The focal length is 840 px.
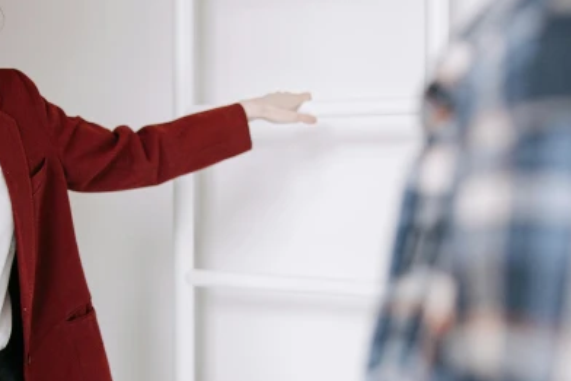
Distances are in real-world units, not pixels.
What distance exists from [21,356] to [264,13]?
79 cm

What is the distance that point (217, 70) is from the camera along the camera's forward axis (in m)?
1.72

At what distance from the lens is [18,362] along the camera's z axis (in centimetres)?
142

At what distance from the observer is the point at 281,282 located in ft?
4.84

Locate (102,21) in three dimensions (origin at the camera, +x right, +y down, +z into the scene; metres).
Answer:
(-0.41, -0.38, 1.84)

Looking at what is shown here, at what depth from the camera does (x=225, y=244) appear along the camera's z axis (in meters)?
1.72

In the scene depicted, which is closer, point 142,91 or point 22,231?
point 22,231

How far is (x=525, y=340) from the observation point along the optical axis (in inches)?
16.3

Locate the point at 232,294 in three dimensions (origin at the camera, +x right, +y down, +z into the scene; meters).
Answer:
(-0.11, 0.21, 1.71)

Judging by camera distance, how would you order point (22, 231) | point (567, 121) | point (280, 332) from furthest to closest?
point (280, 332) > point (22, 231) > point (567, 121)

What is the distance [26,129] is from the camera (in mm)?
1449

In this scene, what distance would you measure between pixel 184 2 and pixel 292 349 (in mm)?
702

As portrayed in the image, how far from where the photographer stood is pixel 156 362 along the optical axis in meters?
1.82

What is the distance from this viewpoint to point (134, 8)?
1.80 meters

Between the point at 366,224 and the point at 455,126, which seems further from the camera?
the point at 366,224

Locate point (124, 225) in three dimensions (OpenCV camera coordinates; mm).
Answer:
(-360, 78, 1854)

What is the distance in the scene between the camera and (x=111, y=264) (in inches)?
73.7

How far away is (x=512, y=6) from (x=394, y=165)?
3.48 feet

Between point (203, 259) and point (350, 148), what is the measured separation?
1.34ft

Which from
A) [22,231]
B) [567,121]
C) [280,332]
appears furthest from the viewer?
[280,332]

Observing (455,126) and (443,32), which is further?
(443,32)

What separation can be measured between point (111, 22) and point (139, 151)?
1.58 ft

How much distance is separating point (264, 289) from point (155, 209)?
36 cm
